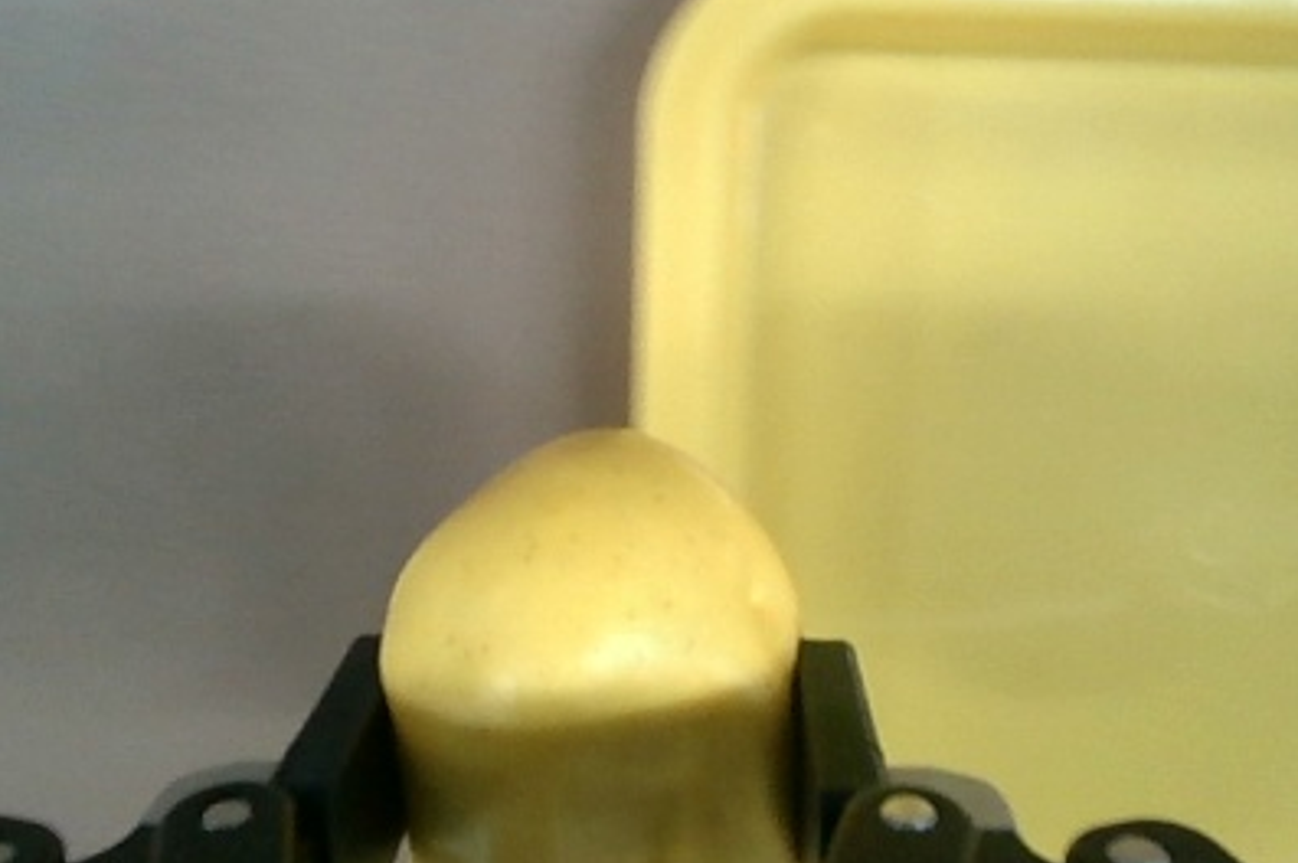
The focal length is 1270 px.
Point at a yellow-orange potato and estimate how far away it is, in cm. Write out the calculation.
Location: (590, 599)
Endpoints: (400, 758), (789, 731)
Apparent size = √((789 − 400)² + (758 − 731)²) = 390 px
Physical size ≈ 4.1 cm
Depth = focal length × physical size / apparent size = 1270 × 4.1 / 390 = 13.4 cm
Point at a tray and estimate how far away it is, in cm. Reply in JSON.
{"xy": [1198, 4], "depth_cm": 24.1}
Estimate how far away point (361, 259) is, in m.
0.268
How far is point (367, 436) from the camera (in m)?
0.276
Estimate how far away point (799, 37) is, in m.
0.255
